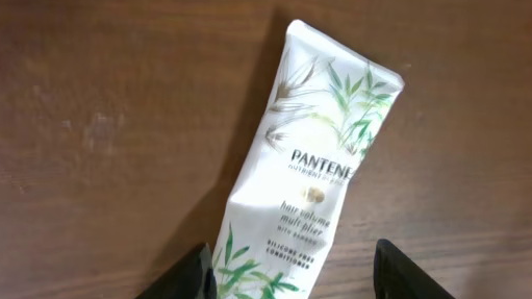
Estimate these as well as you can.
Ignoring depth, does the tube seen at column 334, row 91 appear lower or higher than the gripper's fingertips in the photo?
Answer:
higher
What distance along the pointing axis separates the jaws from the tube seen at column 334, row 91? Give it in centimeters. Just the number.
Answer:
9.9
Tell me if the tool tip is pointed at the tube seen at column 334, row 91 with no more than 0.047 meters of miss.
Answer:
yes
